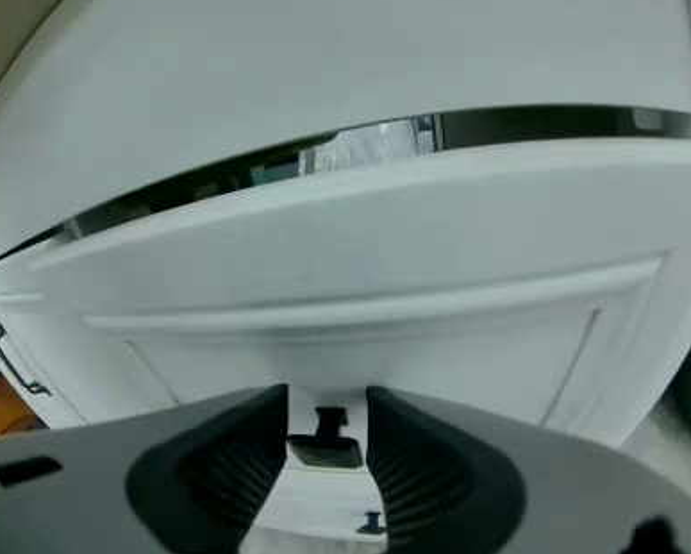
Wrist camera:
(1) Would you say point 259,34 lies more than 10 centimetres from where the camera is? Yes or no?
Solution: no
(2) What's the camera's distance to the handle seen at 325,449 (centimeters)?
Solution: 11.3 centimetres
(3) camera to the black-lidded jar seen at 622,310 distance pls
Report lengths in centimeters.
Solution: no black-lidded jar in this image
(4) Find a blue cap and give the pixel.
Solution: not found
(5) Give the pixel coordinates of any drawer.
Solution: 466,256
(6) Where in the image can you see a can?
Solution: not found
